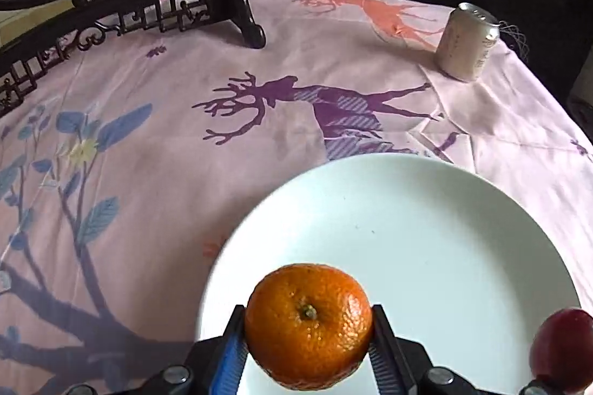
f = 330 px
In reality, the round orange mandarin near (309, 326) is 4.1cm wide.
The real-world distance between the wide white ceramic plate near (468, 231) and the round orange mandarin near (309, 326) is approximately 17.7cm.
